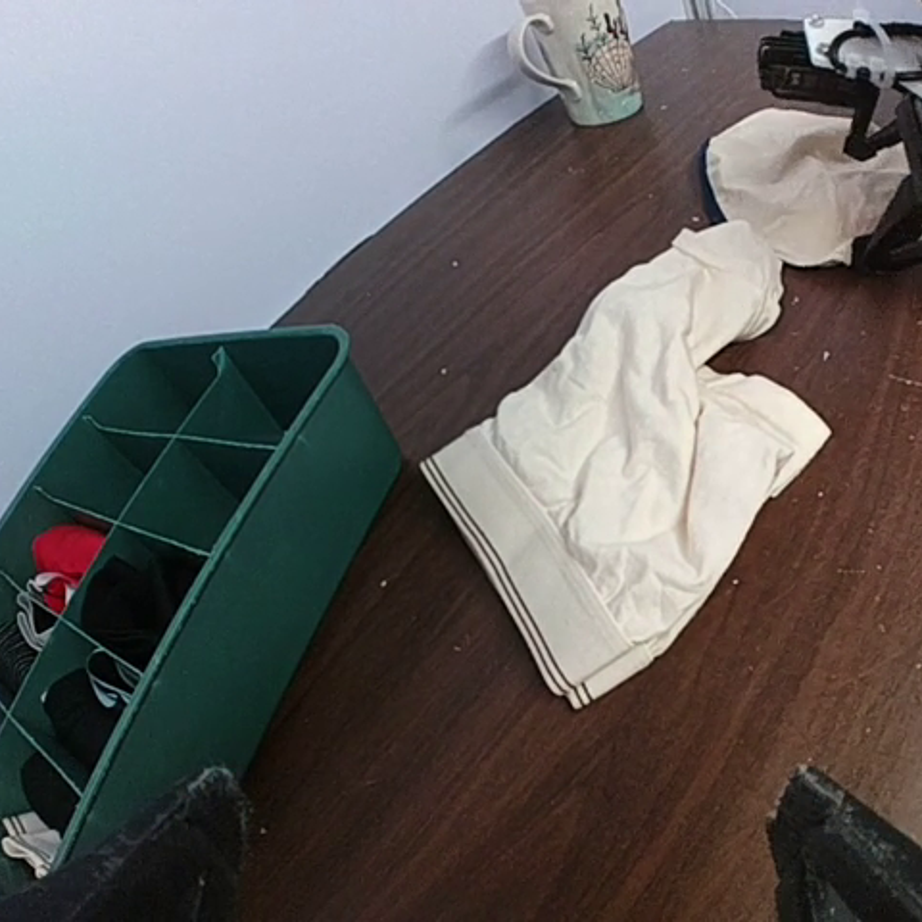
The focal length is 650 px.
Only counting the approach direction, the green divided tray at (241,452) is forward of the fingertip plane by 23.1 cm.
Only counting the approach direction, the cream fabric at (611,488) is forward of the fingertip plane by 17.8 cm.
The lateral move that lines the hand up with the cream fabric at (611,488) is 4.3 cm right.
